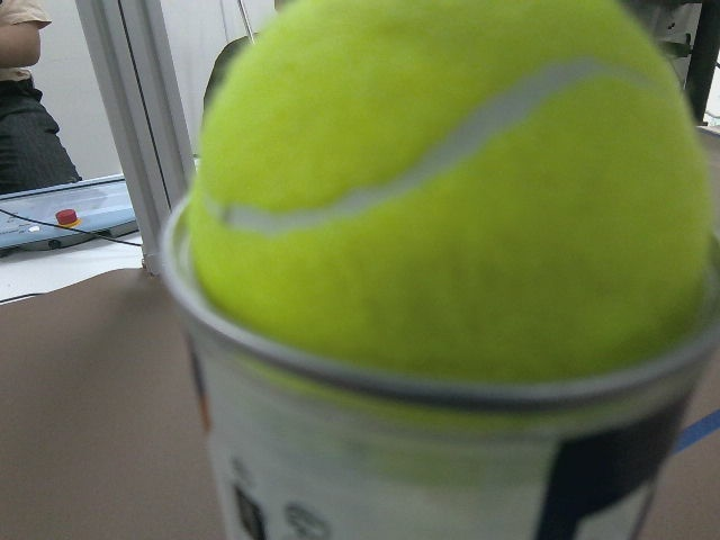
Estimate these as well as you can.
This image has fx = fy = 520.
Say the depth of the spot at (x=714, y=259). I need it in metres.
0.171

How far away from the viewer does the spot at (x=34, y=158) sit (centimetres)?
119.3

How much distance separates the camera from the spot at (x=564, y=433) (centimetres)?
10.3

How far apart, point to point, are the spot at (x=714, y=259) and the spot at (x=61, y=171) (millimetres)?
1341

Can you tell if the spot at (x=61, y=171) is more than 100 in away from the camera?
nope

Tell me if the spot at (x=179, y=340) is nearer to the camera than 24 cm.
nope

